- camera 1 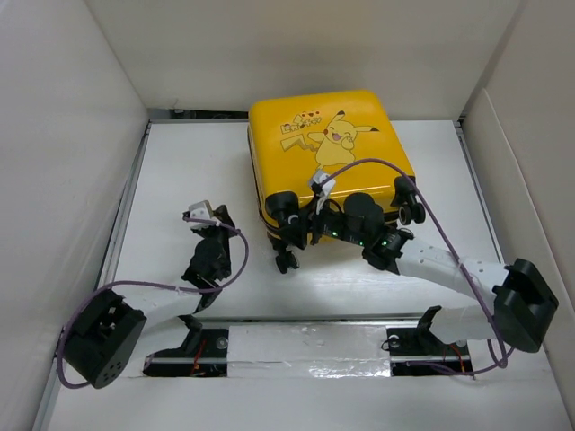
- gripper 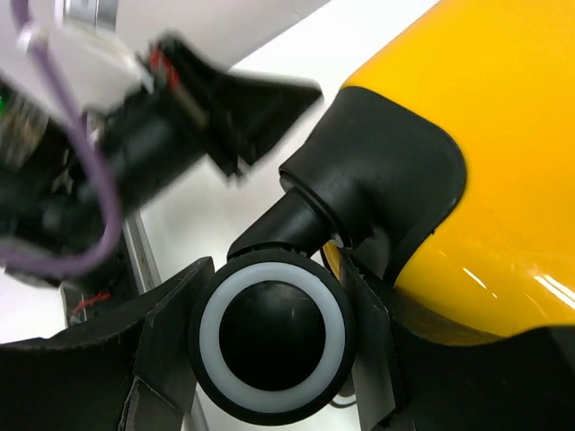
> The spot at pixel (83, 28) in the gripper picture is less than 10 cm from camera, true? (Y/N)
N
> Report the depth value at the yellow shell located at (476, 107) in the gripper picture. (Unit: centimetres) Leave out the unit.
10.4
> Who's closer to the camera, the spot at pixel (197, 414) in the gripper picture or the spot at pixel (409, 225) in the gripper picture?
spot at pixel (409, 225) in the gripper picture
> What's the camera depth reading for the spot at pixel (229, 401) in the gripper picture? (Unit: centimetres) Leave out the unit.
10.1
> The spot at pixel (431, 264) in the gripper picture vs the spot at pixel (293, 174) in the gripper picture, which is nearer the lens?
spot at pixel (431, 264) in the gripper picture
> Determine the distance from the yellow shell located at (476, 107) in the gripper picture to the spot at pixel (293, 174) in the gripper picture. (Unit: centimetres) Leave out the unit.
6.1
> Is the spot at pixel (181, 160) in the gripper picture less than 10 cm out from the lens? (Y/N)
N
